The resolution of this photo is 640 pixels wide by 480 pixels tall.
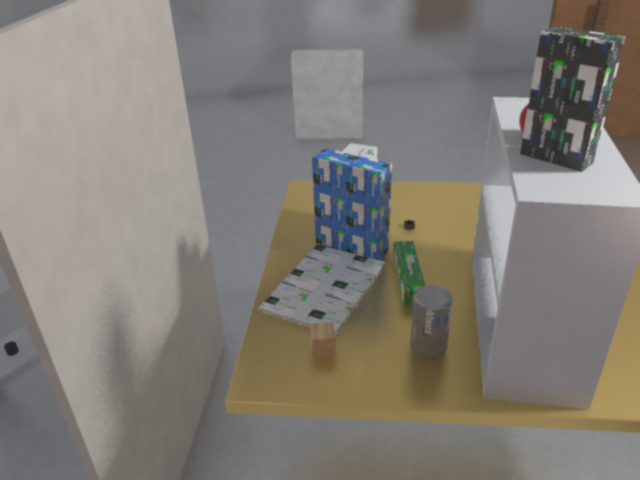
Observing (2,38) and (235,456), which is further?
(235,456)

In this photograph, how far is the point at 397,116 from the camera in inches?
148.01

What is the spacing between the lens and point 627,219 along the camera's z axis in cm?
71.8

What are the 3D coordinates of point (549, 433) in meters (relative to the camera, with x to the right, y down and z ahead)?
(0.656, 0.553, 1.625)

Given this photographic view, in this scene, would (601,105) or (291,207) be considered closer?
(601,105)

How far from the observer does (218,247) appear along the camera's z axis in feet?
8.199

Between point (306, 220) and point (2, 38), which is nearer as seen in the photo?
point (2, 38)

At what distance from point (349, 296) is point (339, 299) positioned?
0.073ft

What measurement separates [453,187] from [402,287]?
50.7 centimetres

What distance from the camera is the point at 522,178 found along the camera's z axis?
78.3cm

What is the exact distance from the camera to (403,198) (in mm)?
1503

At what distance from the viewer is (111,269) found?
111.0 centimetres

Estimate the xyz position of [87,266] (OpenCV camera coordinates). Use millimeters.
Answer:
(-415, 47, 1016)

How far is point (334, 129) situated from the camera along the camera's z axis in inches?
135.55

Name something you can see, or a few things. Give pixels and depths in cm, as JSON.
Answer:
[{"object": "book", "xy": [323, 288], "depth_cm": 117.1}, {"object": "can", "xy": [430, 321], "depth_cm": 95.3}]

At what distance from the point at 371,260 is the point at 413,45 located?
136.14 inches

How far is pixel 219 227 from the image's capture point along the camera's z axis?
8.667ft

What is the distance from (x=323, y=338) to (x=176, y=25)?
353.2 cm
